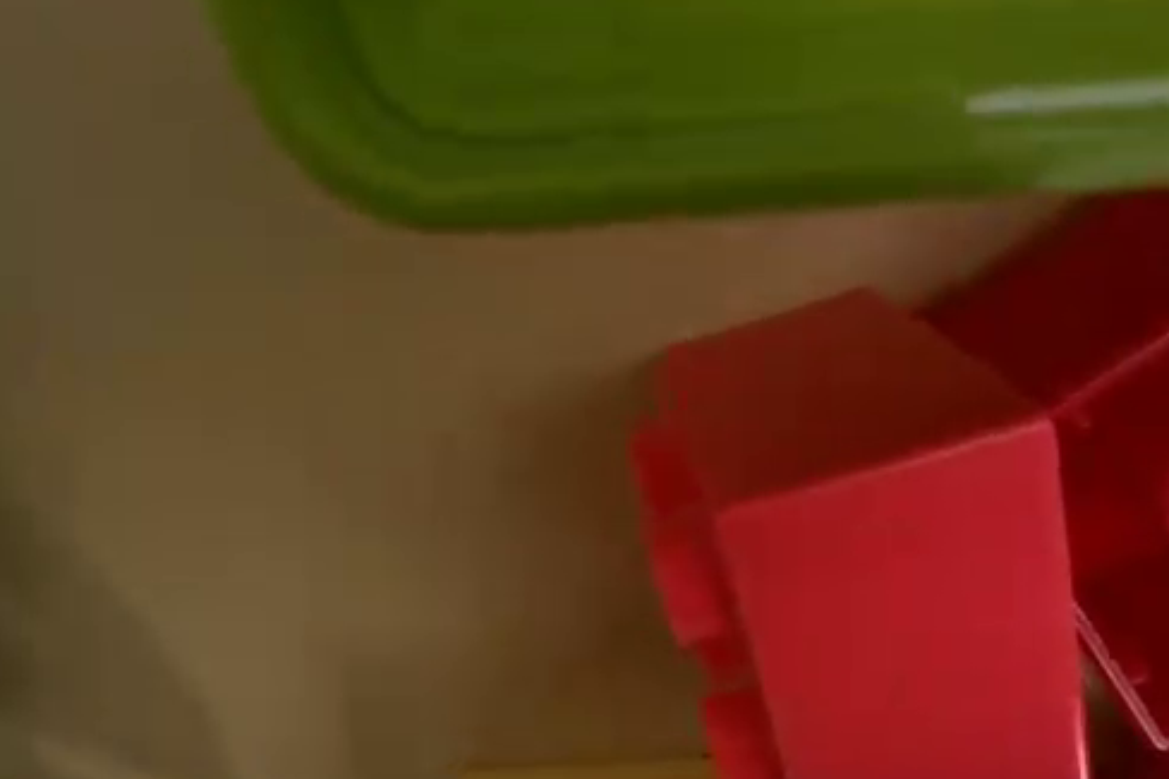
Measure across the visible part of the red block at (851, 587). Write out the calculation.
Physical size: about 2.4 cm
Edge pixels: (672, 622), (1065, 547)
Size in the image = sqrt((1065 - 672)^2 + (622 - 547)^2) = 400 px
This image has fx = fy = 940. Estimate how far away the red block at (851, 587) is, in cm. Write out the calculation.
Depth = focal length * physical size / size in the image = 940 * 2.4 / 400 = 5.6 cm
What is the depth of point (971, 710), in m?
0.061
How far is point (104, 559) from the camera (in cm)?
9.3
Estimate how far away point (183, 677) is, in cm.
9.9
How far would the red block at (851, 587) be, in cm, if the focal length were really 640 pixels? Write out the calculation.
Depth = focal length * physical size / size in the image = 640 * 2.4 / 400 = 3.8 cm
